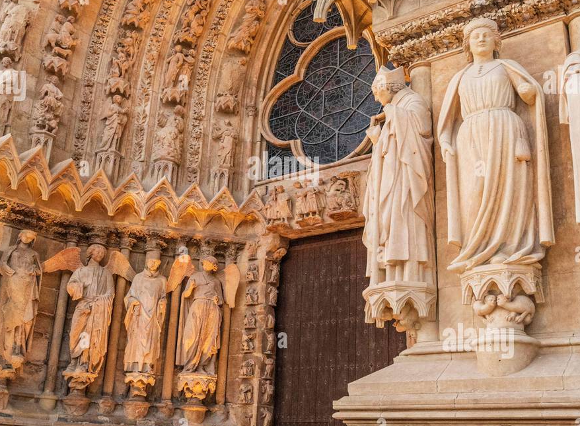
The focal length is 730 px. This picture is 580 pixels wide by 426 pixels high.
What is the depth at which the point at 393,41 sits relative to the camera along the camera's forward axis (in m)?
5.87

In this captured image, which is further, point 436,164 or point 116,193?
point 116,193

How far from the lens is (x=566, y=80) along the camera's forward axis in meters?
4.73

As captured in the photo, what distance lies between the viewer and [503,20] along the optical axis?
17.6 ft

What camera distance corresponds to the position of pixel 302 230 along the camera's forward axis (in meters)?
9.02

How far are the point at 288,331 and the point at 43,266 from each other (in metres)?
3.10

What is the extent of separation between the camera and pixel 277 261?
9.26 meters

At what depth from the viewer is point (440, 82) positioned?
5.60m

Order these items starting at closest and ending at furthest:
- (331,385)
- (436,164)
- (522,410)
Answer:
1. (522,410)
2. (436,164)
3. (331,385)

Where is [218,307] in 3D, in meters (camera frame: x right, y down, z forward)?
(-0.89, 1.18, 9.07)

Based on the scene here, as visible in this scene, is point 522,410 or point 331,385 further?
point 331,385

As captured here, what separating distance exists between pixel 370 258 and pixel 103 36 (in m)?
6.35

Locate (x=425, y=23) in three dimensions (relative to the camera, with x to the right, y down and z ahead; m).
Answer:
(1.06, -1.49, 5.67)

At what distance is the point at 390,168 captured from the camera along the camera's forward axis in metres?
5.28

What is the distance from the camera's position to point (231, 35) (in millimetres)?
10432

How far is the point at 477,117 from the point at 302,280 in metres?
4.61

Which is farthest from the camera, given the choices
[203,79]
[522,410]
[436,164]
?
[203,79]

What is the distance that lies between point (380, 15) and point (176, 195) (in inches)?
170

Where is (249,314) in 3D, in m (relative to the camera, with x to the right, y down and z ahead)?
(-0.51, 1.27, 9.13)

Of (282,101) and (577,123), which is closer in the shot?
(577,123)

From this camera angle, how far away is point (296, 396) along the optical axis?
874 cm

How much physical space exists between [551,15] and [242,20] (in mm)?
5955

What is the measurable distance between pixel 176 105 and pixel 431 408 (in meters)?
6.54
